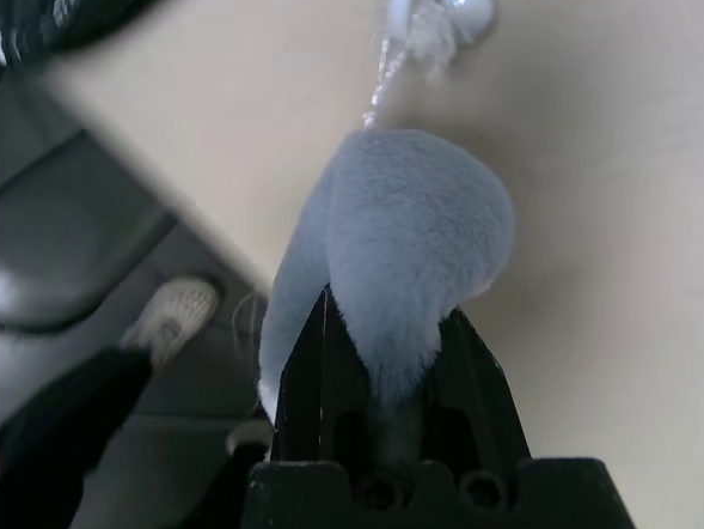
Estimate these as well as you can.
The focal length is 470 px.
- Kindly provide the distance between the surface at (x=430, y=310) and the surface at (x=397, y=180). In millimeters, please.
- It's about 32mm.
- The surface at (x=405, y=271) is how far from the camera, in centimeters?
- Depth: 10.1cm.
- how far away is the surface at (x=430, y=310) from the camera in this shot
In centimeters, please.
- 9.9cm or so.
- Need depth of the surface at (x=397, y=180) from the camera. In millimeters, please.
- 109mm, roughly.
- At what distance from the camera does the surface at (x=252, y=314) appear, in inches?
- The surface at (x=252, y=314) sits about 46.4in away.
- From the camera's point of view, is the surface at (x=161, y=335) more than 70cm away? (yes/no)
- yes
